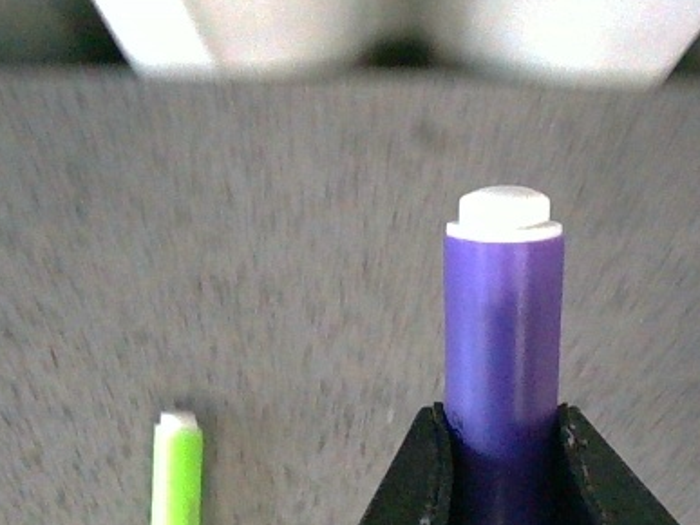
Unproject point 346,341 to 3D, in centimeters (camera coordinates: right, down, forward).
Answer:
(-0.1, 2.8, 25.7)

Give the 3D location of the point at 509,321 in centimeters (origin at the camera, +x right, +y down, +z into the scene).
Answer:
(1.9, 0.7, 8.4)

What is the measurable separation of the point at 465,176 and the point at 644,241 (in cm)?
7.3

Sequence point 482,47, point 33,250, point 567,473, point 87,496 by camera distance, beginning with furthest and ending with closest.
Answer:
point 482,47
point 33,250
point 87,496
point 567,473

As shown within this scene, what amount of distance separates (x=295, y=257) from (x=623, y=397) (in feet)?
0.422

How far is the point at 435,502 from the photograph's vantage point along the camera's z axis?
0.077 m

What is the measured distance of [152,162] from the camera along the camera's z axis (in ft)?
0.909

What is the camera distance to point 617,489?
0.256 feet

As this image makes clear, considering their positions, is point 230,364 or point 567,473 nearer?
point 567,473

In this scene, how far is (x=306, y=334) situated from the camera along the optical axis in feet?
0.845

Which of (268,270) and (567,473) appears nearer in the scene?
(567,473)

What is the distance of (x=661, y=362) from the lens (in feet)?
0.833

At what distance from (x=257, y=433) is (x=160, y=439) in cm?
3.2

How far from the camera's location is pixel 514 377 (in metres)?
0.085

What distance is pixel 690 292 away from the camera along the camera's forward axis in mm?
262

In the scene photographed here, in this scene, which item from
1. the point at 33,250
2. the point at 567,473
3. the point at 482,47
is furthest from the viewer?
the point at 482,47

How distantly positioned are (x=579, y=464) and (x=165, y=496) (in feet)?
0.582

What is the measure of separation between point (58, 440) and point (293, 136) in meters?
0.135

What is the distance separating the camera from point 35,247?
26.8cm

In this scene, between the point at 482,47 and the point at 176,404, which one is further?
the point at 482,47

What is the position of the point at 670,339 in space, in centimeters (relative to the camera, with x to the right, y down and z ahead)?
(11.9, 2.9, 25.6)

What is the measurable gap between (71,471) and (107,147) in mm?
116

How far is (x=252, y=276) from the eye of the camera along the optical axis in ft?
0.866
